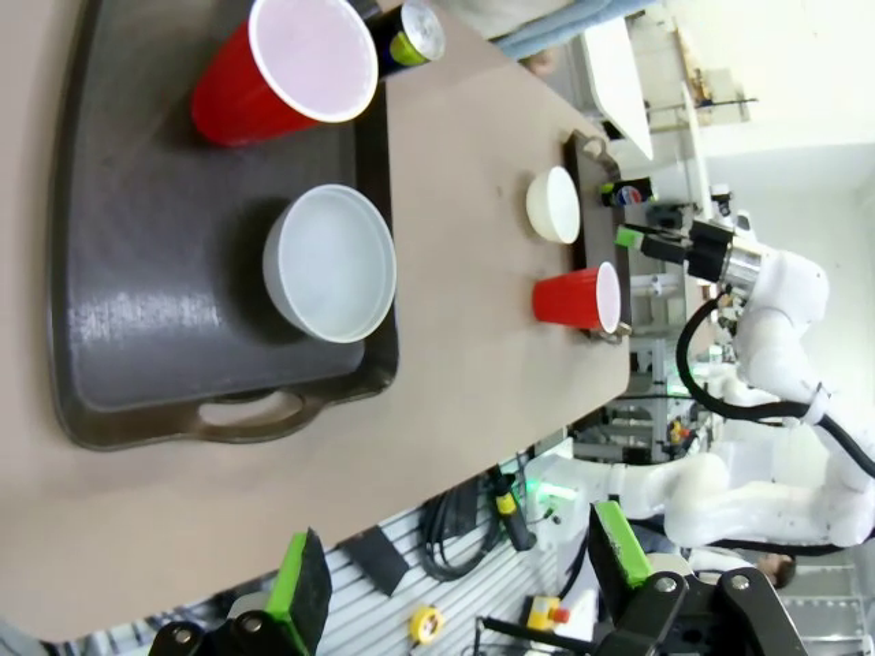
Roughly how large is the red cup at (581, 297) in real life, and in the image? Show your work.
Physical span ~ 12.6 cm
Endpoints: (533, 297), (620, 297)
Span in pixels = 620 - 533 = 87 px
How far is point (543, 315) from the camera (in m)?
0.697
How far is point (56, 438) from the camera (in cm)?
23.3
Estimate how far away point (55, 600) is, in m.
0.213
